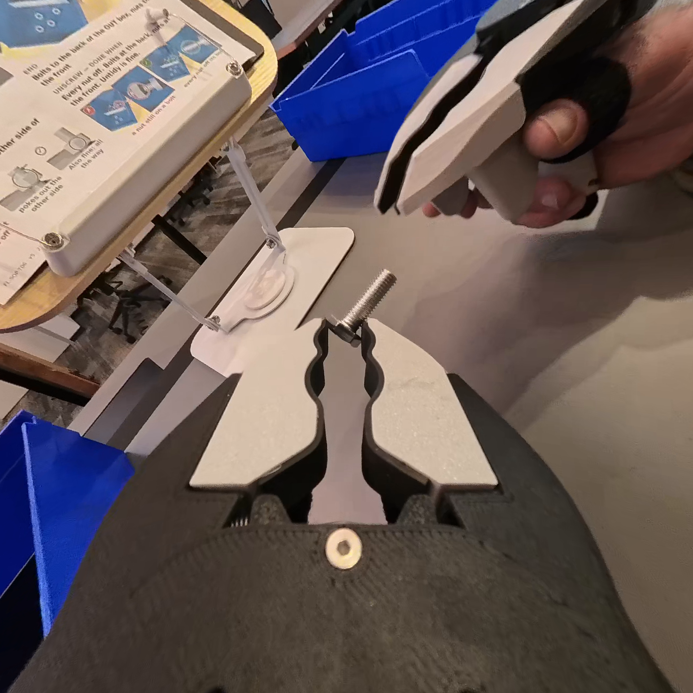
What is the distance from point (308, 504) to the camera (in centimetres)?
20.5

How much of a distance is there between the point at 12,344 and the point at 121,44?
153.99 inches

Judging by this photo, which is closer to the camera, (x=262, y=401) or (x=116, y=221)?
(x=262, y=401)

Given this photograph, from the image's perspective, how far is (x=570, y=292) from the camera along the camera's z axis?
197 mm

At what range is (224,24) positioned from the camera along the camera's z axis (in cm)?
26.0

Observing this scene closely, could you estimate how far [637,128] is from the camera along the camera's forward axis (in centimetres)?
14.2

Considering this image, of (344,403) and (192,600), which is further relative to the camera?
(344,403)

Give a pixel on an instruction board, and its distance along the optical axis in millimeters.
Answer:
(112, 112), 223 millimeters

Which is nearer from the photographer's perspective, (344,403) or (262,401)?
(262,401)

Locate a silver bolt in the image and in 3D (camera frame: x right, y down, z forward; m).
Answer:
(369, 296), at (0.010, -0.023, 0.132)

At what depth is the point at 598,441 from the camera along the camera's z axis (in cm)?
15.1

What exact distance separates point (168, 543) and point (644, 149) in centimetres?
25.3

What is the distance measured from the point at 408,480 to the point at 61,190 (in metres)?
0.292

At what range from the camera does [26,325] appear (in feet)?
0.625

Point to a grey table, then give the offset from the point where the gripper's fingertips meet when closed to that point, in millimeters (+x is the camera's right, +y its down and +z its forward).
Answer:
[544,356], offset (125, 17, 42)

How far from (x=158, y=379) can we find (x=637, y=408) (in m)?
0.468

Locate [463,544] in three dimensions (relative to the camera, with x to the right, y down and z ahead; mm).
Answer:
(20, 34, 50)

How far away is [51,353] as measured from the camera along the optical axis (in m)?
2.972

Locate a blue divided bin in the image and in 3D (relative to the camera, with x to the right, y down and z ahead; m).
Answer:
(356,123), at (0.014, -0.307, 0.402)

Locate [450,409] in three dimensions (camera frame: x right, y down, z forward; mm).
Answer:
(29, 17, 81)

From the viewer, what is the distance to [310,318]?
0.310 meters
